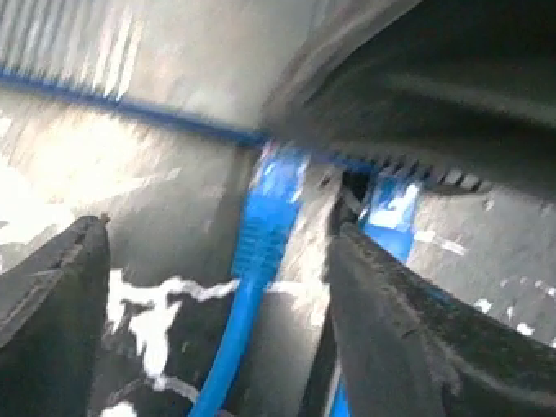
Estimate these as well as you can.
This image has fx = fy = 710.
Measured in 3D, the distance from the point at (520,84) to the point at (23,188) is 13 cm.
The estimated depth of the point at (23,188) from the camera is 18 cm.
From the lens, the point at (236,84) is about 16 cm away.
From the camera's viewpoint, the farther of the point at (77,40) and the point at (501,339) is the point at (77,40).
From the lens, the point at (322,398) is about 19 cm away.
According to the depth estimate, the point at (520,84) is 10 cm from the camera.
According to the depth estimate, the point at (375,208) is 18 cm from the camera.
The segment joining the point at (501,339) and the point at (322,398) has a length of 11 cm.
